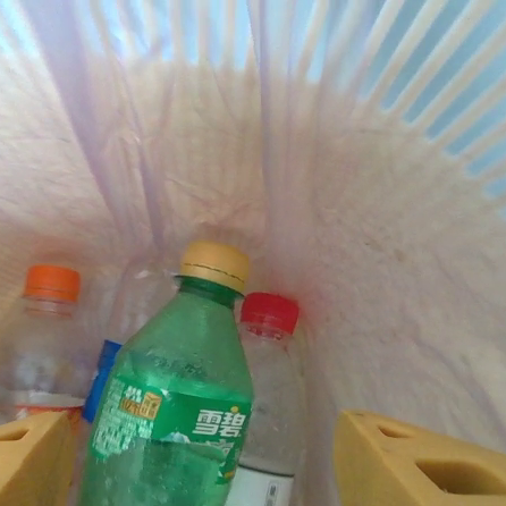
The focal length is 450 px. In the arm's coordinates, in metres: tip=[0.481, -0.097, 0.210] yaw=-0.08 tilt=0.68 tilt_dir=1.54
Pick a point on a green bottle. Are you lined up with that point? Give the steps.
Green bottle: at (170, 455)
Where the gripper would land if lowered vertically: (209, 407)
Gap right in the picture ≈ -0.014 m
Gap up in the picture ≈ -0.016 m
Picture right, in the arm's axes = (cos(yaw), sin(yaw)) = (cos(-0.08), sin(-0.08)) = (0.997, -0.080)
Picture up, in the arm's axes = (-sin(yaw), cos(yaw)) = (0.080, 0.997)
Move = gap right × picture right + gap up × picture up = -0.014 × (0.997, -0.080) + (-0.016) × (0.080, 0.997) = (-0.015, -0.015) m
Target = tip + move = (0.481, -0.097) + (-0.015, -0.015) = (0.466, -0.112) m
Length of the move = √((-0.015)² + (-0.015)²) = 0.021 m
Lined up (within 0.02 m)? 0.021 ≥ 0.02, so no
